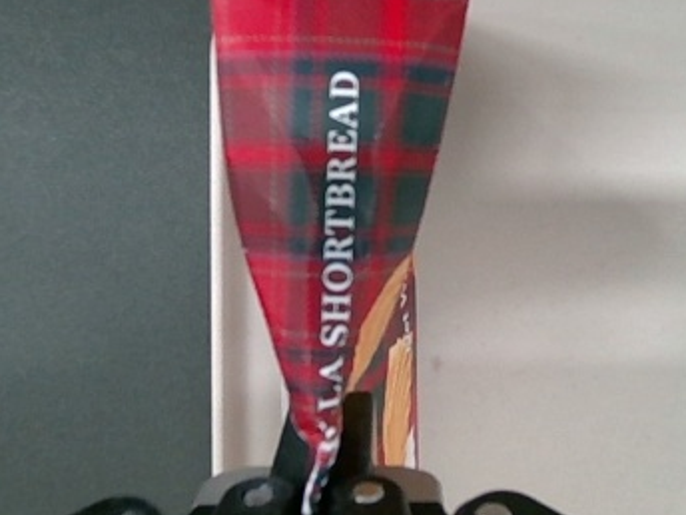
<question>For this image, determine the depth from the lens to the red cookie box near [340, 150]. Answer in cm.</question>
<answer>11.1</answer>
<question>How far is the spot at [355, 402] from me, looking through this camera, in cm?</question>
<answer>14.4</answer>
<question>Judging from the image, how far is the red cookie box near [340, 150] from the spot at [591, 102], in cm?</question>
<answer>15.0</answer>
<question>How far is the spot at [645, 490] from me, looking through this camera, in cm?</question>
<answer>25.6</answer>
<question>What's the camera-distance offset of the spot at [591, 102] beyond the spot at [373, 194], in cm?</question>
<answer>12.2</answer>
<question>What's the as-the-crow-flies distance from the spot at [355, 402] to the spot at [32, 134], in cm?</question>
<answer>14.7</answer>
